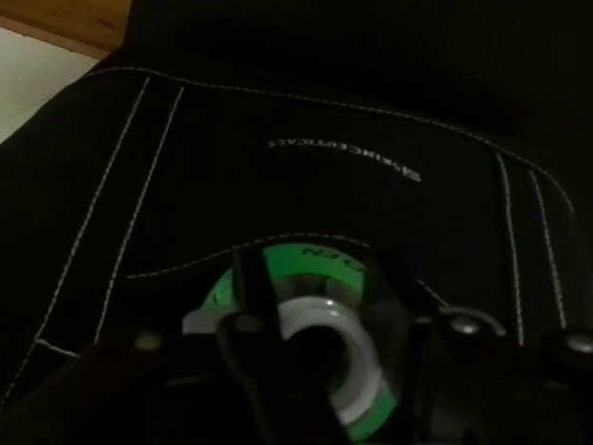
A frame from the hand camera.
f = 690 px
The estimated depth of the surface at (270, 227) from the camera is 32.5 cm.
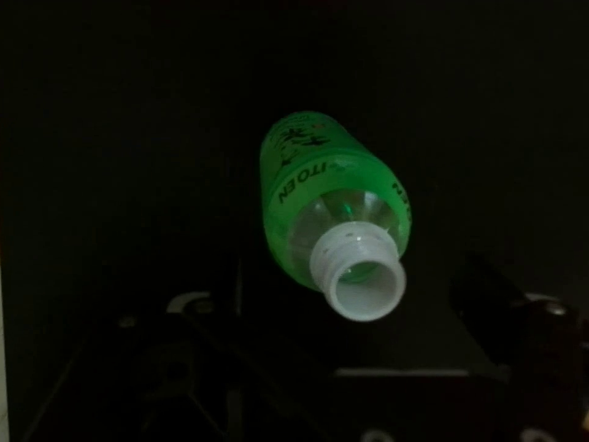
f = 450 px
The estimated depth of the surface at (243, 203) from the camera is 35.2 cm.
